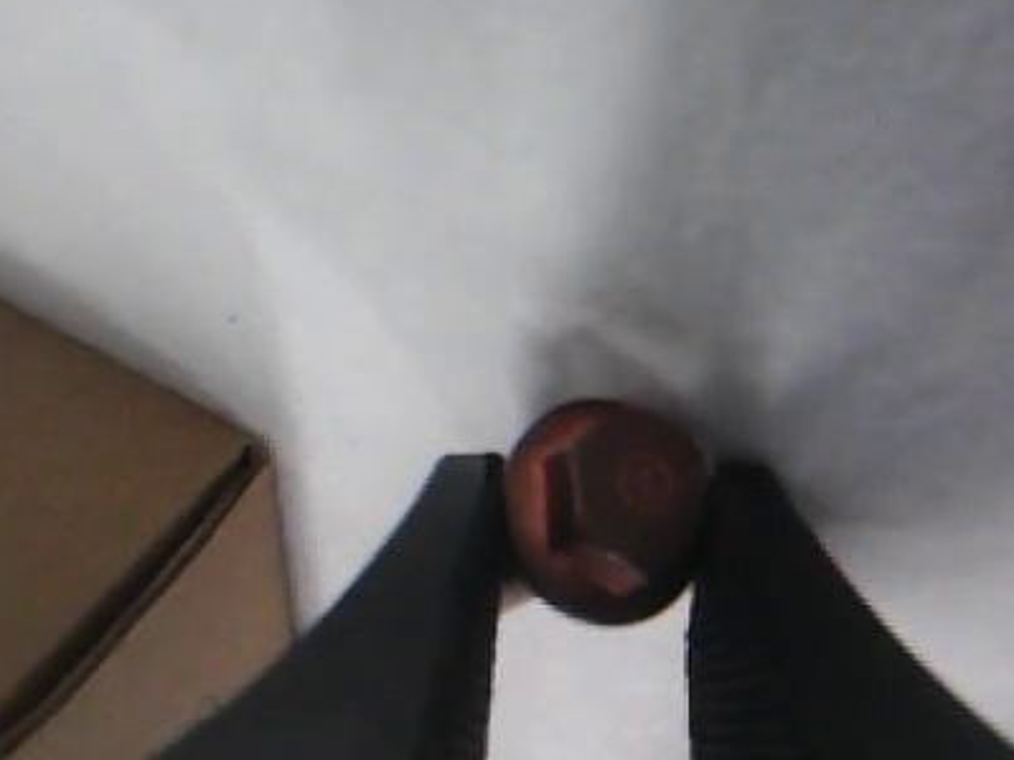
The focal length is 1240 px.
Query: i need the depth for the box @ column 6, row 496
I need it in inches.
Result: 6
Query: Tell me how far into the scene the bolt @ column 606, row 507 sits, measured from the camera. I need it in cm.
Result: 11
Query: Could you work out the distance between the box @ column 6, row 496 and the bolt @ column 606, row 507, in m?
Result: 0.08
